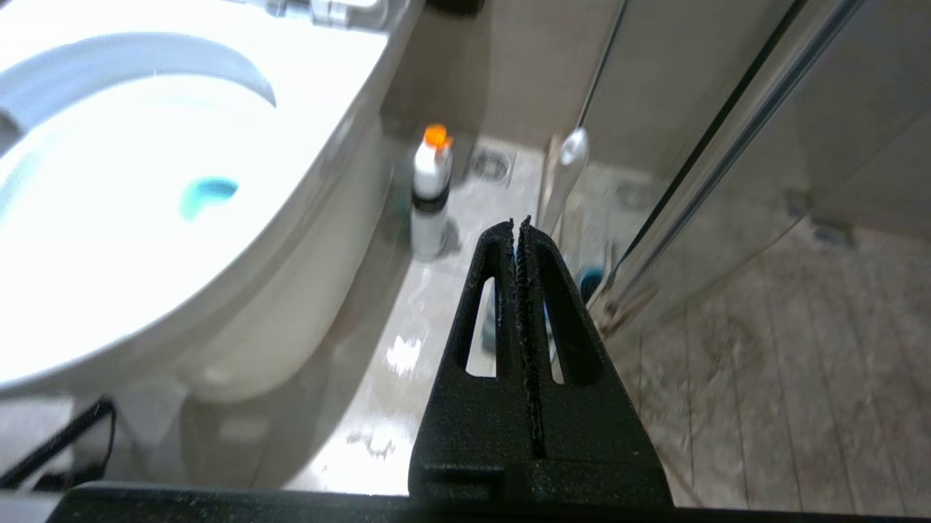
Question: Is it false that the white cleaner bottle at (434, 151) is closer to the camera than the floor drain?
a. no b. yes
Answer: a. no

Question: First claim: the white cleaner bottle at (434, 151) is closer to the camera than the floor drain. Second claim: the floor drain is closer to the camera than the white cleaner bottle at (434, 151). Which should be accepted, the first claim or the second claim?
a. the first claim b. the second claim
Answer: a. the first claim

